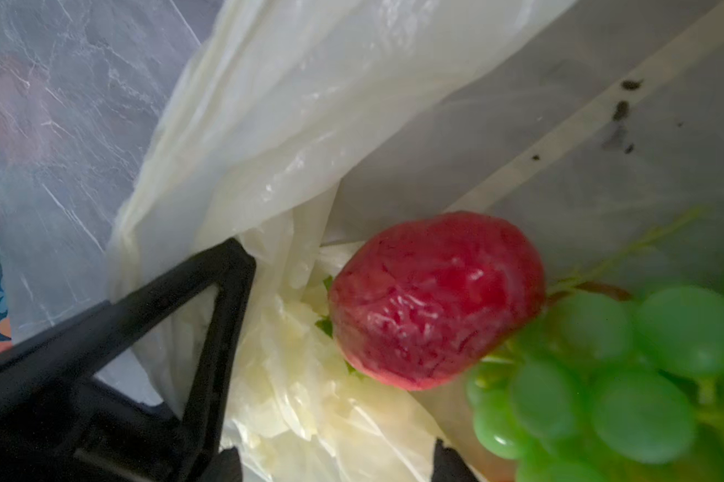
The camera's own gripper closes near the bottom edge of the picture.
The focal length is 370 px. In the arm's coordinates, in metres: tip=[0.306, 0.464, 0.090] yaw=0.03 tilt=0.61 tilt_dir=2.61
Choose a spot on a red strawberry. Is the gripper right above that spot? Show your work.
Red strawberry: at (432, 303)
Going straight down, the gripper lands at: (418, 357)
Error right in the image ≈ 0.018 m
Error up in the image ≈ 0.036 m
Image right, in the arm's axes = (cos(yaw), sin(yaw)) = (cos(0.03), sin(0.03)) = (1.000, 0.030)
Image up, in the arm's axes = (-sin(yaw), cos(yaw)) = (-0.030, 1.000)
Move = error right · image right + error up · image up = 0.018 · (1.000, 0.030) + 0.036 · (-0.030, 1.000) = (0.017, 0.037) m
New position = tip + move = (0.306, 0.464) + (0.017, 0.037) = (0.323, 0.501) m
Length of the move = √(0.017² + 0.037²) = 0.041 m
Lined up (within 0.02 m)? 0.041 ≥ 0.02, so no
